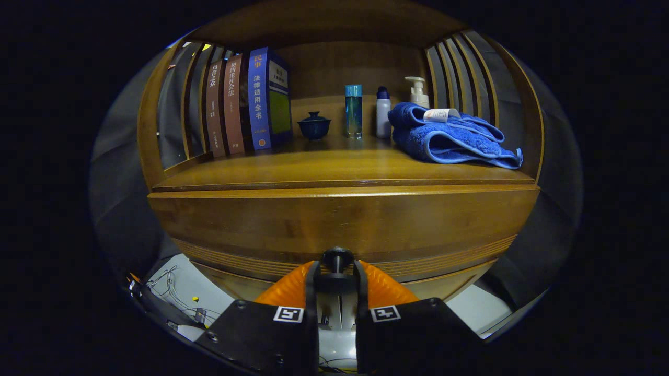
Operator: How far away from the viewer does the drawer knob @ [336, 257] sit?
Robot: 4.7 inches.
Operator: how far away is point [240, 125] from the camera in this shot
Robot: 9.9 inches.
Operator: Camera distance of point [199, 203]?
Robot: 4.3 inches.
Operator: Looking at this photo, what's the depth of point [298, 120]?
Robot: 16.6 inches.
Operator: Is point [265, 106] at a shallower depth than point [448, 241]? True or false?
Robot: False.
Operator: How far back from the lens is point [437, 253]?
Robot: 4.8 inches.
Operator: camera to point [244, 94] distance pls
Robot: 9.4 inches.
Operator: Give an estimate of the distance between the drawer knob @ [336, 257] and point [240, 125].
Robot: 11.7 inches.
